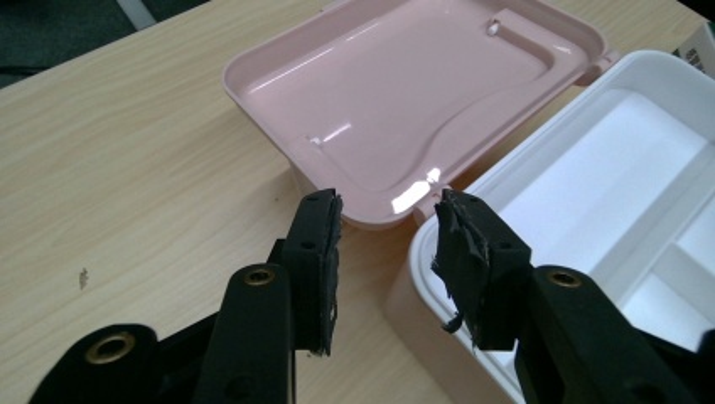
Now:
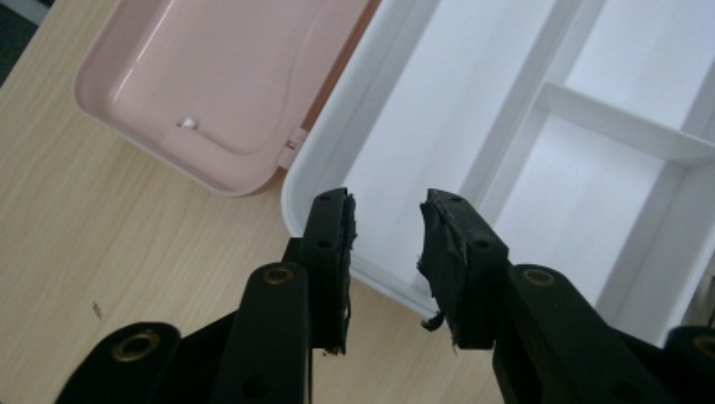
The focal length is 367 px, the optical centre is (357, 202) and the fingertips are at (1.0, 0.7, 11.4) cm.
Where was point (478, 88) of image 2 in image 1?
[594, 224]
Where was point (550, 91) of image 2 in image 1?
[670, 252]
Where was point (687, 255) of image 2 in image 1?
out of view
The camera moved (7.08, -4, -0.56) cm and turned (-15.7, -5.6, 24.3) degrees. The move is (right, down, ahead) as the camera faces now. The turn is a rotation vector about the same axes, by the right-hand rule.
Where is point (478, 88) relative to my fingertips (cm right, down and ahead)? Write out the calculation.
Same point in image 1: (594, 224)
Lens distortion: small
Corrected for the turn = (594, 224) rotated by (15.7, 5.6, -24.3) degrees = (628, -1)
Shift in x = 628 - 478 = 150 px
Pixels from centre = 628 - 357 = 271 px
Depth = (focal length * move right - pixels from centre * move ahead) / shift = (367 * 7.08 - 271 * (-0.56)) / 150 = (2598.36 - (-151.76)) / 150 = 2750.12 / 150 = 18.3 cm
Right of the camera = (x - centre x) * depth / focal length = (478 - 357) * 18.3 / 367 = 6.0 cm
Down from the camera = (y - centre y) * depth / focal length = (88 - 202) * 18.3 / 367 = -5.7 cm
Offset = (right, down, depth) - fingertips = (6.0, -5.7, 18.3) - (1.0, 0.7, 11.4) = (5.0, -6.4, 6.9) cm
Would the fingertips close on that exact spot? no
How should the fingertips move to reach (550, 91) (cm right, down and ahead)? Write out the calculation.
Same point in image 1: (670, 252)
Lens distortion: small
Corrected for the turn = (670, 252) rotated by (15.7, 5.6, -24.3) degrees = (726, -10)
Shift in x = 726 - 550 = 176 px
Pixels from centre = 726 - 357 = 369 px
Depth = (focal length * move right - pixels from centre * move ahead) / shift = (367 * 7.08 - 369 * (-0.56)) / 176 = (2598.36 - (-206.64)) / 176 = 2805 / 176 = 15.9 cm
Right of the camera = (x - centre x) * depth / focal length = (550 - 357) * 15.9 / 367 = 8.4 cm
Down from the camera = (y - centre y) * depth / focal length = (91 - 202) * 15.9 / 367 = -4.8 cm
Offset = (right, down, depth) - fingertips = (8.4, -4.8, 15.9) - (1.0, 0.7, 11.4) = (7.4, -5.5, 4.5) cm
Would the fingertips close on that exact spot? no
